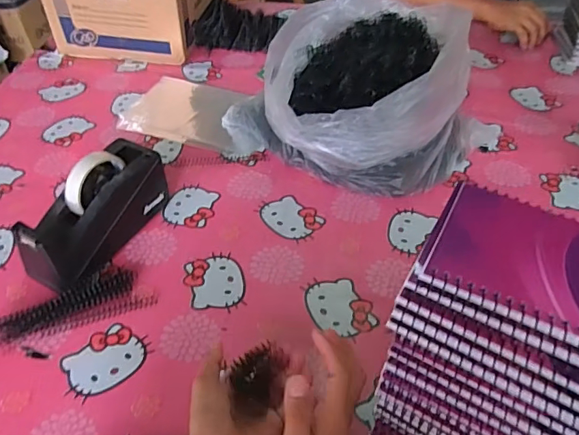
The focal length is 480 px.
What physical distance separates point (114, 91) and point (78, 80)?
0.097 metres

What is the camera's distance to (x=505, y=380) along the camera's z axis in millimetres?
258

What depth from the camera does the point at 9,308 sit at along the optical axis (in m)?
0.565

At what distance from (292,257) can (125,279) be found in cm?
21.4

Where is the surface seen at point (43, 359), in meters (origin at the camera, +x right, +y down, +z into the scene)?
(-0.273, 0.157, 0.517)

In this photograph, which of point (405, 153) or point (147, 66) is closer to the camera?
point (405, 153)

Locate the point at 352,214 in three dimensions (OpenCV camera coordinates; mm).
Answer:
(89, -5, 682)

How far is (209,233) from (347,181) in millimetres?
217

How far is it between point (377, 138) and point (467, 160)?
0.209 meters

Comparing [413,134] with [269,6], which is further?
[269,6]

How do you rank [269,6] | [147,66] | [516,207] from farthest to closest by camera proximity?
[269,6], [147,66], [516,207]

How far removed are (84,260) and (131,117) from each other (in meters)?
0.408

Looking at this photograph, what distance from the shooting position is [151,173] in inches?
24.70

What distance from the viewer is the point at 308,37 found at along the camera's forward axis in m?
0.795

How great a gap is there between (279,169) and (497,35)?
673mm

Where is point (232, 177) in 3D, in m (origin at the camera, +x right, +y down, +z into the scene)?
(-0.088, -0.063, 0.734)

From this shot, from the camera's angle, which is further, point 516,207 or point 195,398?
point 195,398

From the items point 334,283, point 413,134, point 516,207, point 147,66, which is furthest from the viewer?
point 147,66

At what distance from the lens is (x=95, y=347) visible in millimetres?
529

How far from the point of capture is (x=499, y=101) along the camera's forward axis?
0.904 m

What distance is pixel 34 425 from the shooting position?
46.7 centimetres

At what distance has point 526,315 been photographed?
235 mm

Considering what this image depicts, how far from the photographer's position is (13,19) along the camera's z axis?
7.401 ft
